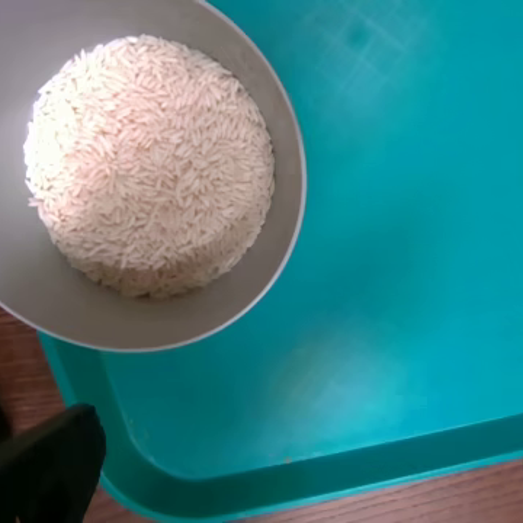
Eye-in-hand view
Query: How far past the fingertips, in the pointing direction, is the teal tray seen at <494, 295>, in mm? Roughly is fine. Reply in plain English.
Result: 123 millimetres forward.
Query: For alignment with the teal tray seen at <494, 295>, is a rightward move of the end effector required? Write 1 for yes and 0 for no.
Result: 1
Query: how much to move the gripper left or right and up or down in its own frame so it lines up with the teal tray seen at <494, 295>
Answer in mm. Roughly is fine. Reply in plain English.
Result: It's 84 millimetres right and 40 millimetres down.
